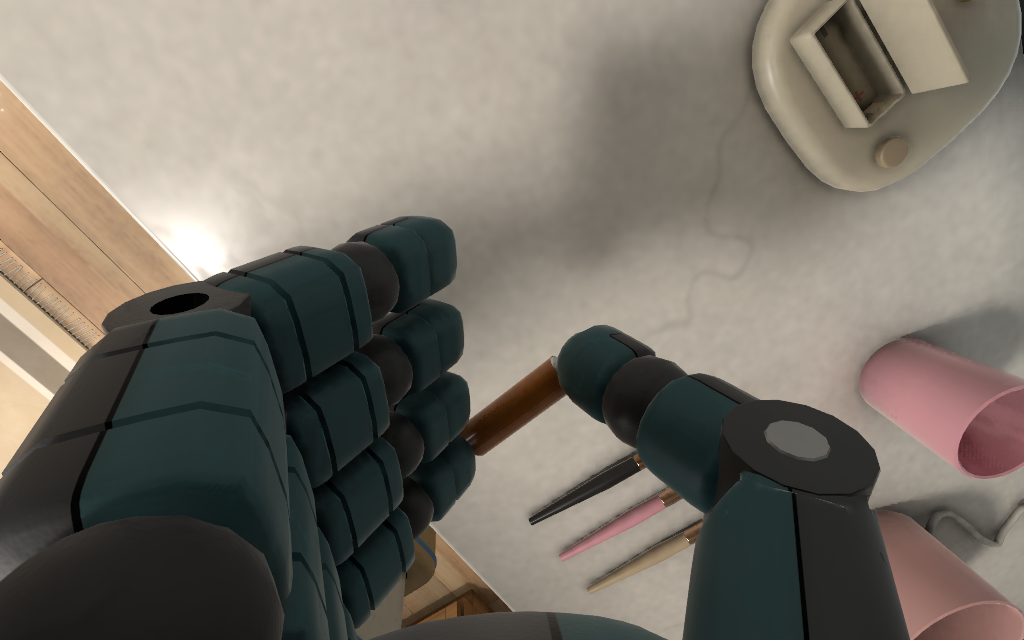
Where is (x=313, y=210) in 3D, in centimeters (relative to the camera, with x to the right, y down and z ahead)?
(-11.9, -6.6, 29.1)

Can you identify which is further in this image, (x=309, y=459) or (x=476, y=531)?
(x=476, y=531)

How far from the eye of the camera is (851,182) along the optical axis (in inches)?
12.02

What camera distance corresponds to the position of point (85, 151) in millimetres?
266

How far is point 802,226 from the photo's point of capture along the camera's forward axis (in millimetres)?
334

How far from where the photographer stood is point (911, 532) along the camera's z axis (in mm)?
417

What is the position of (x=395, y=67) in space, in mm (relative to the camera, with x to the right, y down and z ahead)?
(-65, -140, 269)

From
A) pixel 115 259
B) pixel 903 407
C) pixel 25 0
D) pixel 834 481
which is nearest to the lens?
pixel 834 481

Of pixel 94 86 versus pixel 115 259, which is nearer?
pixel 94 86

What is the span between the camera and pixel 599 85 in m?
0.29

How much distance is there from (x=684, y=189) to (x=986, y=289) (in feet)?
0.87

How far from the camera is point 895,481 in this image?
17.09 inches

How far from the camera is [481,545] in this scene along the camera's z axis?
1.319ft

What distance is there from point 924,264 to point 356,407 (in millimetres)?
419

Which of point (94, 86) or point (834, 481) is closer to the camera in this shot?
point (834, 481)

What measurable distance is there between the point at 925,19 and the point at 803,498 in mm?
266

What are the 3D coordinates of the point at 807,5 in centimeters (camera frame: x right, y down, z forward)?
(16.0, -17.1, 26.3)

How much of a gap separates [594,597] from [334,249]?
0.43 metres

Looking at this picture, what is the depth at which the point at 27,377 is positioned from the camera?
1097 millimetres

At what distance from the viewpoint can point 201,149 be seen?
0.893ft

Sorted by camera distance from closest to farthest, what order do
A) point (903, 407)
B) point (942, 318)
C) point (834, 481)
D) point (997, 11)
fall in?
point (834, 481) < point (997, 11) < point (903, 407) < point (942, 318)

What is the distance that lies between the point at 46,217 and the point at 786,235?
4.342 ft

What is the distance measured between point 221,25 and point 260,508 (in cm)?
29.0
